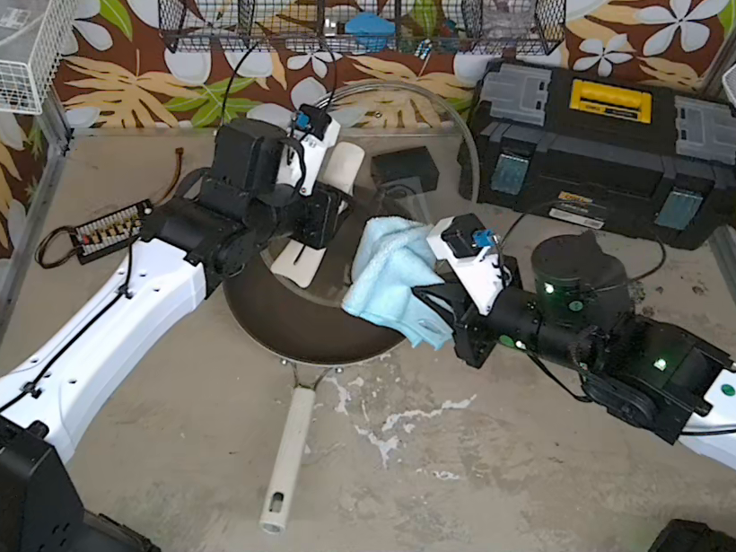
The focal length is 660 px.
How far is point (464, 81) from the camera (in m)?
1.17
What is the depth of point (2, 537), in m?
0.42
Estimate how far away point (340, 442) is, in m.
0.89
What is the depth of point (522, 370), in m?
0.94
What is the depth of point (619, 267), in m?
0.52
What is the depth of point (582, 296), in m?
0.53
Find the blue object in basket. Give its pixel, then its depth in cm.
(372, 31), 96.6 cm
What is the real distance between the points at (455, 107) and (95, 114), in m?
0.68
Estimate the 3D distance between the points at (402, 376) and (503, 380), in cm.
14.3
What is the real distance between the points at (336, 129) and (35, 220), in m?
0.70
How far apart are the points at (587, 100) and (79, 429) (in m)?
0.87
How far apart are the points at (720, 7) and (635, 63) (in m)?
0.15
